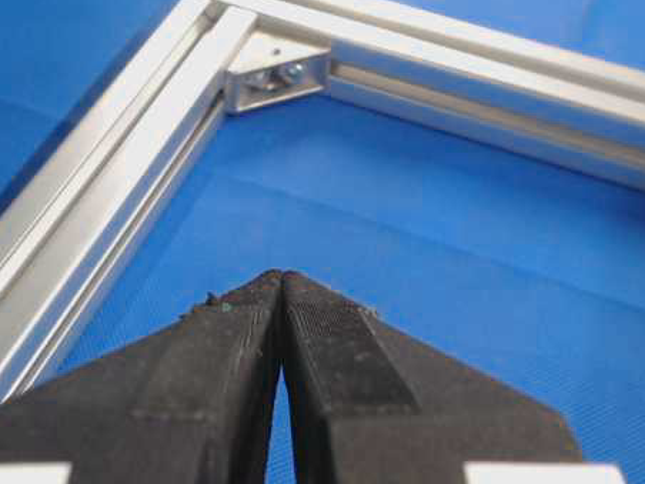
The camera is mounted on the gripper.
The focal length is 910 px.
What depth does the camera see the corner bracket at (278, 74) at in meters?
0.348

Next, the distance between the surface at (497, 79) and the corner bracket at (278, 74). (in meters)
0.081

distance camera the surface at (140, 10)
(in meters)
0.393

